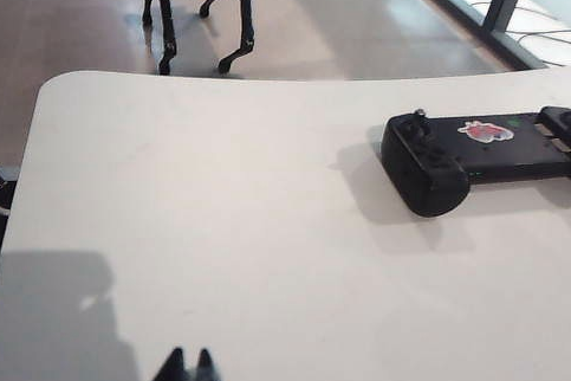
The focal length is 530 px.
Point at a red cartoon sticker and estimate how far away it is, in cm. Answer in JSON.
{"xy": [479, 131], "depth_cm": 51.3}
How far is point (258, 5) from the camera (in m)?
2.49
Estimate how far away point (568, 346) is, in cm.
36.8
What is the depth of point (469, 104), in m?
0.61
